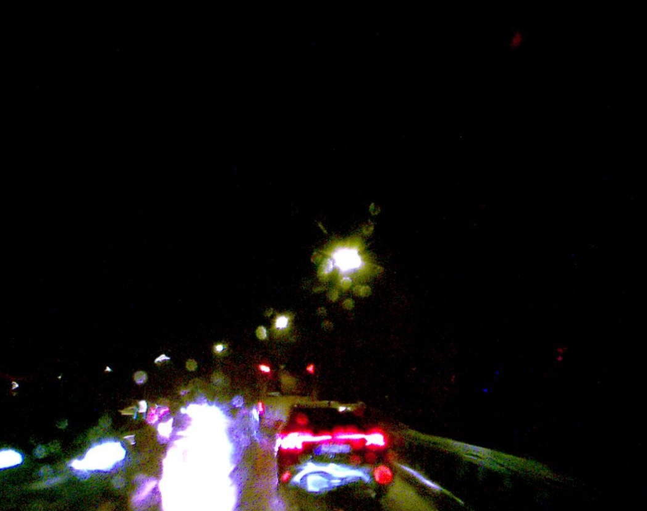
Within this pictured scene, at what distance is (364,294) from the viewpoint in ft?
128

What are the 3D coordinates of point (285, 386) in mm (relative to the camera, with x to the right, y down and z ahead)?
(-1577, 5235, 24368)

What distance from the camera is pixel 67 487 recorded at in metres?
8.21

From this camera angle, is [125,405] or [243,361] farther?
[243,361]

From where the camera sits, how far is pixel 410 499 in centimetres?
811

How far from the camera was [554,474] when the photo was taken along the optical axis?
632 cm

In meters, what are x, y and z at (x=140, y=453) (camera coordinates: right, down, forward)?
(-2.85, 2.97, 8.97)

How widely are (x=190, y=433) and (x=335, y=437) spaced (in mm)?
15291

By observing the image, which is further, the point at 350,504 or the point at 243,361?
the point at 243,361

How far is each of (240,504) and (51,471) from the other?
2631 millimetres

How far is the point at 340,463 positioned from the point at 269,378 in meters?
16.8

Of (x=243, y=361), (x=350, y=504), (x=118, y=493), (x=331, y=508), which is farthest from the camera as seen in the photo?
(x=243, y=361)

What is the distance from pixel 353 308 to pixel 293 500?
3151cm

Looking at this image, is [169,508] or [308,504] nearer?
[308,504]

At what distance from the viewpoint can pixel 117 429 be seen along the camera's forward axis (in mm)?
8981

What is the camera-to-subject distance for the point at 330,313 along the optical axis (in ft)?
142

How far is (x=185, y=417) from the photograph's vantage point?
2201 cm

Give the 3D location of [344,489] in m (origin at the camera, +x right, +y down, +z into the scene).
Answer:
(0.30, 3.11, 7.79)

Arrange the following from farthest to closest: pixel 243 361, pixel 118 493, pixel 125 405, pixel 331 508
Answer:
pixel 243 361 → pixel 125 405 → pixel 118 493 → pixel 331 508

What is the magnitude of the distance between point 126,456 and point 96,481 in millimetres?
631

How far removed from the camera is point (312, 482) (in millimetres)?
7777

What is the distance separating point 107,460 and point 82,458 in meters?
0.40

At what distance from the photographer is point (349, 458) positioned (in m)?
7.91
